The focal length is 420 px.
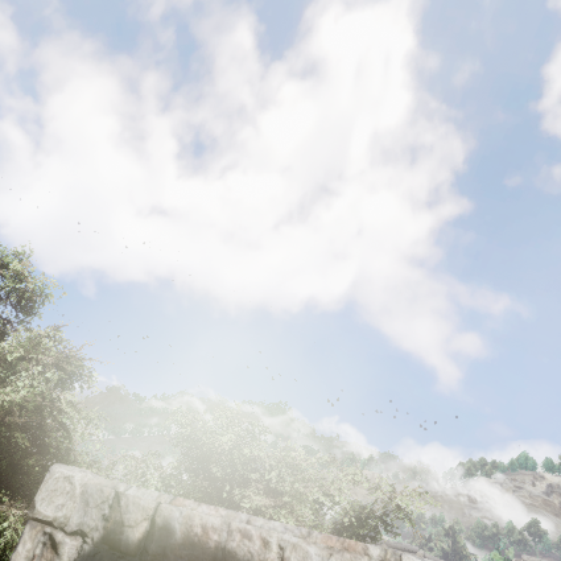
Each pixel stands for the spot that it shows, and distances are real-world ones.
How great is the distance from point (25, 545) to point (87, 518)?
569 mm

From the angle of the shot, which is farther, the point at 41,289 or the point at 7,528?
the point at 41,289

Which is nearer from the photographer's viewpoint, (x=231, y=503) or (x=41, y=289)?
(x=41, y=289)

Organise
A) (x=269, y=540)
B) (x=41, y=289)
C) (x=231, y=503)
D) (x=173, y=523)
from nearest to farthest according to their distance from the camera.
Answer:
(x=269, y=540) → (x=173, y=523) → (x=41, y=289) → (x=231, y=503)

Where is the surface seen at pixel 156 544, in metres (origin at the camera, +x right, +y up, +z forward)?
(-0.88, -1.87, 2.73)

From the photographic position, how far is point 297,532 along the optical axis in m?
2.62

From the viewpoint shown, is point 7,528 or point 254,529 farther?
point 7,528

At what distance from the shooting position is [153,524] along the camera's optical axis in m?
2.82

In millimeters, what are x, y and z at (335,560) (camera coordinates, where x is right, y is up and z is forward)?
(319, -1692, 2453)

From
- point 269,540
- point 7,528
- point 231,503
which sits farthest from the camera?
point 231,503

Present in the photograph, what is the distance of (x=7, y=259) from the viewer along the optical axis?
689 centimetres

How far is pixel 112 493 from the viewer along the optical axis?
305 centimetres

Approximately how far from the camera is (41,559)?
9.32 feet

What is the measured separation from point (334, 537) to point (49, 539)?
2.19 metres

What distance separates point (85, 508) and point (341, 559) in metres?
1.98

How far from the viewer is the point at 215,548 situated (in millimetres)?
2633

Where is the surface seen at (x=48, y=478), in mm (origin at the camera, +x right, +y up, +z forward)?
(-1981, -1703, 3237)

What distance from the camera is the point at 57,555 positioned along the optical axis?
2832mm

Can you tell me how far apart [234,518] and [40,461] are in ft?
20.4

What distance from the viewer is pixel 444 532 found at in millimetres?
65084

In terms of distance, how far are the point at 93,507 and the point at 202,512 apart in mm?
950

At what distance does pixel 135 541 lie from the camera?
277 centimetres

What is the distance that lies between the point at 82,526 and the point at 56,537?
24 cm
